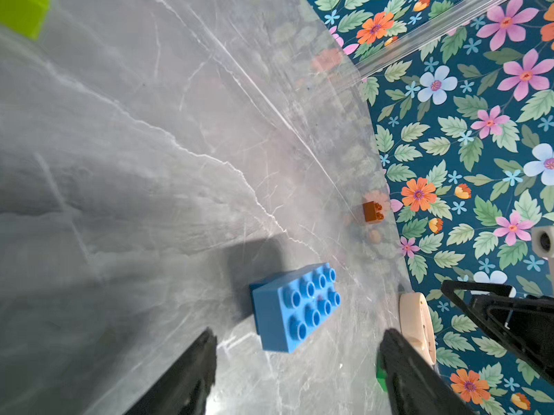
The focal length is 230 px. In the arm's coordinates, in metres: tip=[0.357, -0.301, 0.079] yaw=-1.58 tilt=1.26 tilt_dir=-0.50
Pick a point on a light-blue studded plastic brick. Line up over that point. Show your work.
Light-blue studded plastic brick: at (298, 298)
Spot straight below the gripper: (212, 343)
Gap right in the image: about 0.022 m
Gap up in the image: about 0.020 m
Image right, in the arm's axes = (cos(yaw), sin(yaw)) = (cos(-1.58), sin(-1.58)) = (-0.009, -1.000)
Image up, in the arm's axes = (-sin(yaw), cos(yaw)) = (1.000, -0.009)
Move = gap right * image right + gap up * image up = 0.022 * (-0.009, -1.000) + 0.020 * (1.000, -0.009) = (0.020, -0.022) m
New position = tip + move = (0.357, -0.301) + (0.020, -0.022) = (0.377, -0.323) m
Distance to move = sqrt(0.020^2 + (-0.022)^2) = 0.030 m
Lined up before moving (within 0.02 m)? 0.030 >= 0.02, so no
